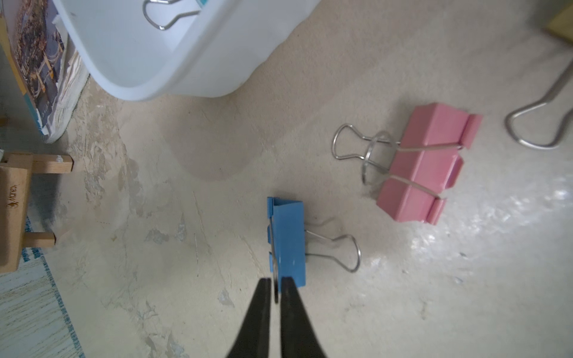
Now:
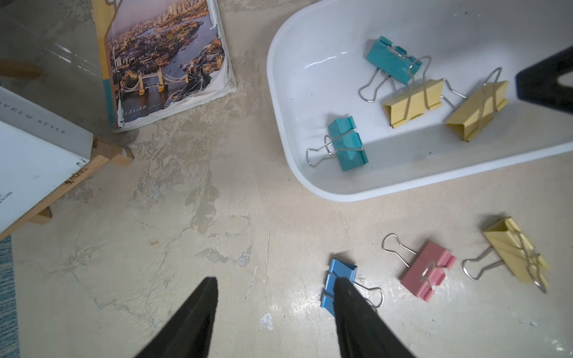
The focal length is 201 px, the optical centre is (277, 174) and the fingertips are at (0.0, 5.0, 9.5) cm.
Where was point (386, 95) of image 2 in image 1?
out of view
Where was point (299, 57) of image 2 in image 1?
out of view
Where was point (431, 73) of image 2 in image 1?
out of view
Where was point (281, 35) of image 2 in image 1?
out of view
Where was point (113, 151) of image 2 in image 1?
[37, 160]
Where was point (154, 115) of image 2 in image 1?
[59, 107]
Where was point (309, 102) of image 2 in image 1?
out of view
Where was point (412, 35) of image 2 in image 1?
out of view
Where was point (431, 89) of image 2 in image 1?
out of view
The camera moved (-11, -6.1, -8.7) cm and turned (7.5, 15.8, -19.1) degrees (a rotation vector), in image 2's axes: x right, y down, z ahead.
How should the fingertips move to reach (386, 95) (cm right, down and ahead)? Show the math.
Match in image 1: out of view, so can't triangulate
Depth ≈ 21.1 cm
Right of the camera ≈ 11.6 cm
Down from the camera ≈ -7.8 cm
Offset = (right, down, depth) − fingertips = (11.6, -7.8, 21.1) − (0.0, 5.0, 9.5) = (11.6, -12.8, 11.6) cm
Would closing now pinch that exact spot? no
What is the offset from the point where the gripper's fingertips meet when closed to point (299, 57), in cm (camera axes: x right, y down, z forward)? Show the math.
Match in image 1: out of view, so can't triangulate
Depth ≈ 21.9 cm
Right of the camera ≈ 2.4 cm
Down from the camera ≈ -11.9 cm
Offset = (right, down, depth) − fingertips = (2.4, -11.9, 21.9) − (0.0, 5.0, 9.5) = (2.4, -16.9, 12.4) cm
Would closing now pinch that exact spot? no
